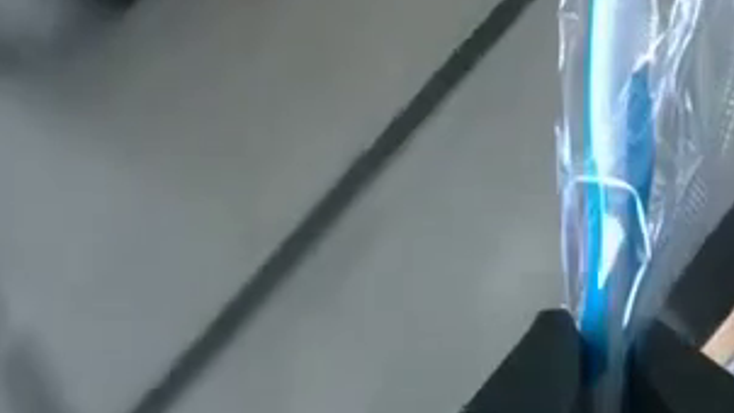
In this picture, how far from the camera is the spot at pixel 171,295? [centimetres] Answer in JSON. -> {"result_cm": 196.2}
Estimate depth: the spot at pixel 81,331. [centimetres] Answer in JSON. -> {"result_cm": 205.7}
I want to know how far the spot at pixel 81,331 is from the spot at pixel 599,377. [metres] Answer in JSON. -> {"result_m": 2.103}
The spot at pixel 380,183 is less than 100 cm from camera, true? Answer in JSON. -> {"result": false}
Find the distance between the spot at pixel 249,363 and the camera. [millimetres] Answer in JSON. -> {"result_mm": 1755}
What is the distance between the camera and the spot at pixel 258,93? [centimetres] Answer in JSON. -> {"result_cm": 213.0}
